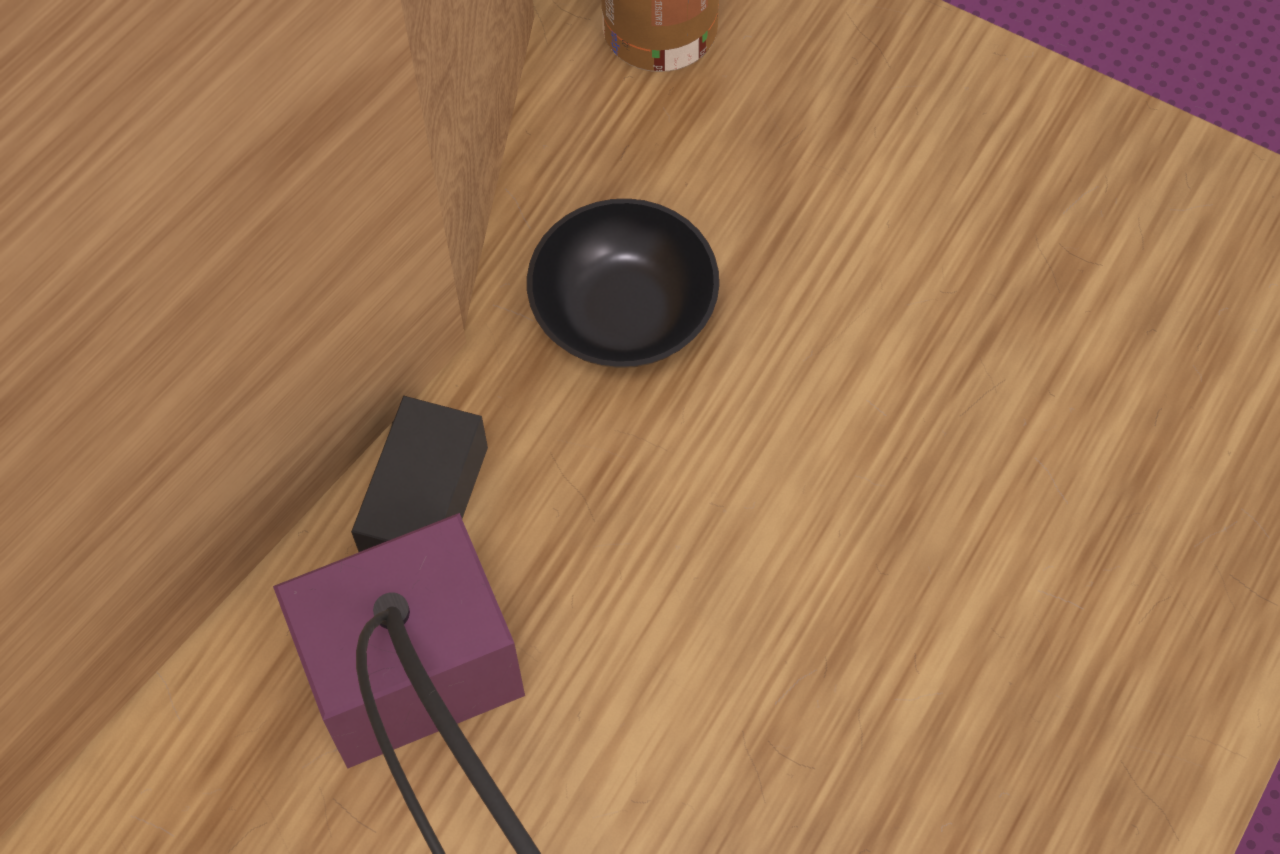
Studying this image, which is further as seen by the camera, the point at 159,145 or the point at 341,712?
the point at 341,712

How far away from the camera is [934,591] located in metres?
1.026

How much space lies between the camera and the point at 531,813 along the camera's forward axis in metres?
0.980

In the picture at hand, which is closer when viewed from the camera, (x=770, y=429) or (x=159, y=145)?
(x=159, y=145)

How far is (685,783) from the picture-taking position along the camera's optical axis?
38.79 inches

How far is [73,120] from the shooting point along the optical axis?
692 mm

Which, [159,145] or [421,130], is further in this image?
[421,130]

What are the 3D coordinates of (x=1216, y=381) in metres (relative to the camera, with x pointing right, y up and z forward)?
(0.302, 0.024, 1.074)

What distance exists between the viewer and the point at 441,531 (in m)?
0.956

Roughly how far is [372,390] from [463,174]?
11.8 cm

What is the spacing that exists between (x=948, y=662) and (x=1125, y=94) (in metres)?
0.356

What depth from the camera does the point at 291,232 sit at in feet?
2.824

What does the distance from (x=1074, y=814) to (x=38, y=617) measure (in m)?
0.486

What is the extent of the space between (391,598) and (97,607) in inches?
5.14

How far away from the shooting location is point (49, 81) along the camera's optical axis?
0.669 metres

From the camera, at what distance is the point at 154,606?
0.965m

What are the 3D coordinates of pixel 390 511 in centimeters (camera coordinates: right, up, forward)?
(-12.2, -4.1, 100.6)

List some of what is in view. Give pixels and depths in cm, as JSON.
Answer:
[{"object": "box", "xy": [421, 471], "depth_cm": 101.5}]
